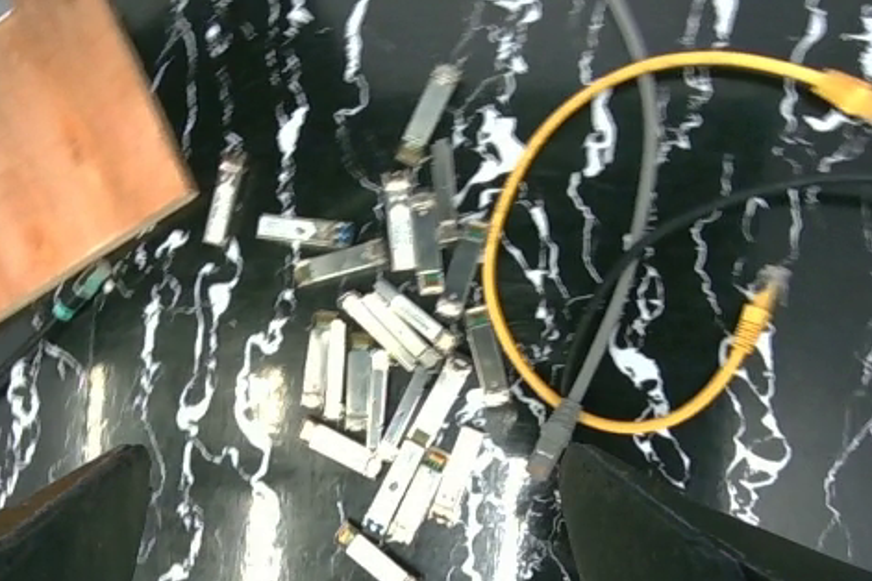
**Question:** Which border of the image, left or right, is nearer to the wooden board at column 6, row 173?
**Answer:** left

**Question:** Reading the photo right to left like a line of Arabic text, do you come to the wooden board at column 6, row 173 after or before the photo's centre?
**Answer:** after

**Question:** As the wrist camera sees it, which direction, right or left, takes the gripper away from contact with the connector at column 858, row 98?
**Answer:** left

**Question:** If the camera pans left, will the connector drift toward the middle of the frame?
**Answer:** no

